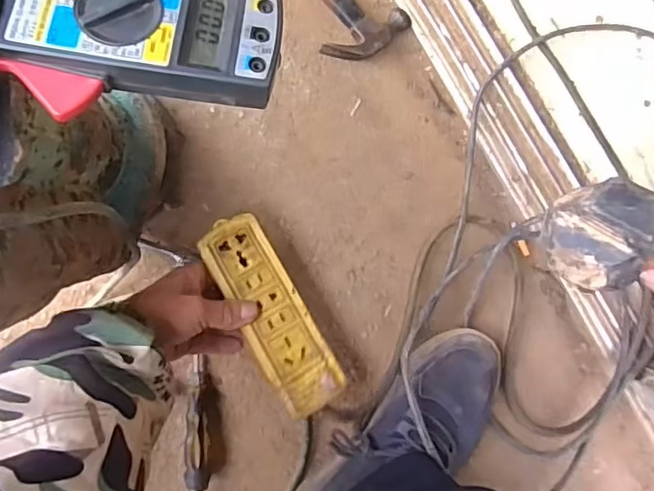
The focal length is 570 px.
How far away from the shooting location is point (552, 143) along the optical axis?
70.1cm

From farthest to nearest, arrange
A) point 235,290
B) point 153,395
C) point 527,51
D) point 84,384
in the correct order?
point 527,51, point 235,290, point 153,395, point 84,384

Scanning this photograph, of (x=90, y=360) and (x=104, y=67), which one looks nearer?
(x=104, y=67)

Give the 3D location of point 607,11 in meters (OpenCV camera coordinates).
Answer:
(0.357, -0.299, 0.701)

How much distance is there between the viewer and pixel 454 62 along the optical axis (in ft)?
2.24

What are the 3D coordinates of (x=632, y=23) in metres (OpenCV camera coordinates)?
(0.389, -0.283, 0.703)

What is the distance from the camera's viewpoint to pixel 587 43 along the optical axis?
70.5cm

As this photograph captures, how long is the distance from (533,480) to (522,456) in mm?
26

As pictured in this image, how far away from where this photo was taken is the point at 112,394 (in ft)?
1.32

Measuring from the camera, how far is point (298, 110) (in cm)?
63.5

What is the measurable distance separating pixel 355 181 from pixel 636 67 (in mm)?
398

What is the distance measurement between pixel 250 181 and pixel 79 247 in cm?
24.0

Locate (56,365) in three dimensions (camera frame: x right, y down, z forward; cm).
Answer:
(-18.2, 7.8, 39.9)

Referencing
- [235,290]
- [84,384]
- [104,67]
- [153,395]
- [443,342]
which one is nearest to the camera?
[104,67]

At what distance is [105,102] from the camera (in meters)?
0.52

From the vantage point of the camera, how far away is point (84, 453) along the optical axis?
14.47 inches

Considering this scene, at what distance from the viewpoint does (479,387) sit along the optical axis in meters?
0.61

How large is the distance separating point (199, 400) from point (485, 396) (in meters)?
0.29

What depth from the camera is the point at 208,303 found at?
1.689 feet

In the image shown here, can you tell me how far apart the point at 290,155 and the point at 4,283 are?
36.4cm

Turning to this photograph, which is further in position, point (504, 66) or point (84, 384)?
point (504, 66)

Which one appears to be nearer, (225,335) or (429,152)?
(225,335)

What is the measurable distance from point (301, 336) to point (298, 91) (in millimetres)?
272
